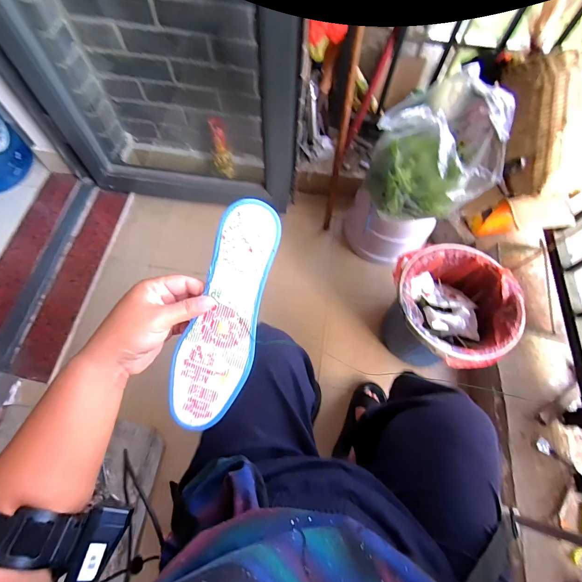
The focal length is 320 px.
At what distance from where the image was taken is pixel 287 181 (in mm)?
1070

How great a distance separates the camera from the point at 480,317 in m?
0.854

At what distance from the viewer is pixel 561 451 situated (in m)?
0.783

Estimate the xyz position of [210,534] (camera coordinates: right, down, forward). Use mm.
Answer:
(-70, 212, 277)

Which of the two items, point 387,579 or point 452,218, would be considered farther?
point 452,218

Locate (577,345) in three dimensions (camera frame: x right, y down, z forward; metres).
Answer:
(0.721, 0.136, 0.806)

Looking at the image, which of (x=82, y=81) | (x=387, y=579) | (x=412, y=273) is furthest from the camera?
(x=82, y=81)

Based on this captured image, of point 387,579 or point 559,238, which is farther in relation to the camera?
point 559,238

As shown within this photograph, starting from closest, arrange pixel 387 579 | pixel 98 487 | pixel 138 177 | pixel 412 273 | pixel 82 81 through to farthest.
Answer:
pixel 387 579, pixel 98 487, pixel 412 273, pixel 82 81, pixel 138 177

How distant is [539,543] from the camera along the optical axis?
2.298 ft

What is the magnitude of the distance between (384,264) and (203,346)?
2.836 ft

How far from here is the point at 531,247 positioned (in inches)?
38.14

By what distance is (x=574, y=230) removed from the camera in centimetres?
88.7

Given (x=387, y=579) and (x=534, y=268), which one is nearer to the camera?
(x=387, y=579)

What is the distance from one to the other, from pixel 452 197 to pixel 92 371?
31.34 inches

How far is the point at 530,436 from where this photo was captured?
30.95 inches

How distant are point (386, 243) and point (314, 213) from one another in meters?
0.289

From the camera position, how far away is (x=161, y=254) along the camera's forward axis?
3.775ft

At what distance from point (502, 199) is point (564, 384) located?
53.0 cm

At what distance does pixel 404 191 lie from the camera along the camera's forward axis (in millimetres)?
842

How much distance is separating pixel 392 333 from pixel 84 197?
121.8 centimetres

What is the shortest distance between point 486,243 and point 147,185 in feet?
4.061

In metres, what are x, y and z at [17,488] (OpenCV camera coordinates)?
(-0.216, 0.156, 0.250)
